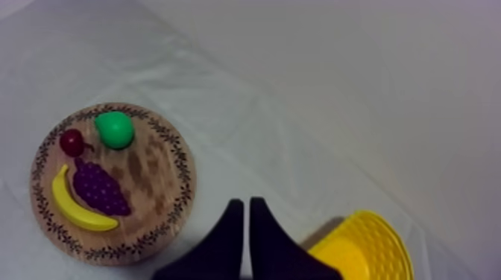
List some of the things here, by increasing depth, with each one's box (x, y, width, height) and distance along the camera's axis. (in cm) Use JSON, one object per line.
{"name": "yellow toy banana", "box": [52, 164, 67, 68], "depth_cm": 37.2}
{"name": "purple toy grapes", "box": [73, 158, 58, 58], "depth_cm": 38.9}
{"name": "red toy cherry", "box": [60, 129, 33, 28], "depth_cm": 42.2}
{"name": "green toy fruit", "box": [95, 112, 39, 38], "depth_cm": 44.5}
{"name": "round wooden board", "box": [31, 104, 165, 161], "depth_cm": 47.3}
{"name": "yellow plastic basket", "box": [309, 211, 104, 69], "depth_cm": 49.6}

